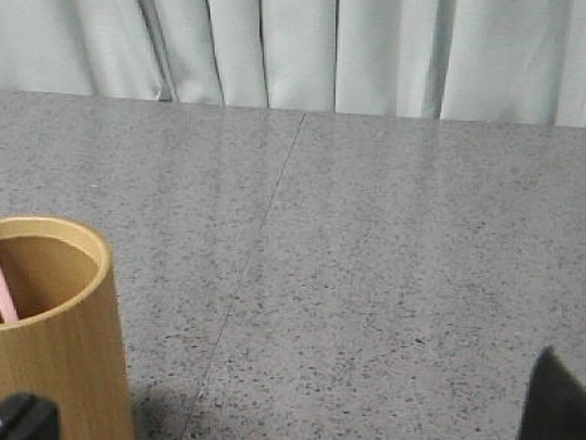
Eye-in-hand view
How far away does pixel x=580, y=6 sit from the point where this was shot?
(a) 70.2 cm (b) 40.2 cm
a
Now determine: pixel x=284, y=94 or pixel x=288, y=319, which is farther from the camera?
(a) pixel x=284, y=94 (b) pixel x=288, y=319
a
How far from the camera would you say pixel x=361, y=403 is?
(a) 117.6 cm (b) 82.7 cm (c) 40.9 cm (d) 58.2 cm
c
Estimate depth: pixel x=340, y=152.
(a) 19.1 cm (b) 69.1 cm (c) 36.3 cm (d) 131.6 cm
b
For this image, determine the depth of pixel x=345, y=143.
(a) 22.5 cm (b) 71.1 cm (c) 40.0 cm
b
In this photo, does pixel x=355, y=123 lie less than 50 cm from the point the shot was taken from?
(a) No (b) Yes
a
